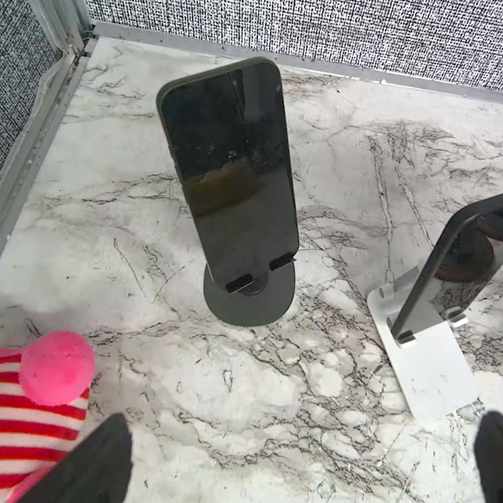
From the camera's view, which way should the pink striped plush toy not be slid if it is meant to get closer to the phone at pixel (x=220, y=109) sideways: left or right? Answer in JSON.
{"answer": "left"}
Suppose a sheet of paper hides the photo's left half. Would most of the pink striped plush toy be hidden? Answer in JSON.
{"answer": "yes"}
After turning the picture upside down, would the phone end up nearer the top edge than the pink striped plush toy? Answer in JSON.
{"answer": "no"}
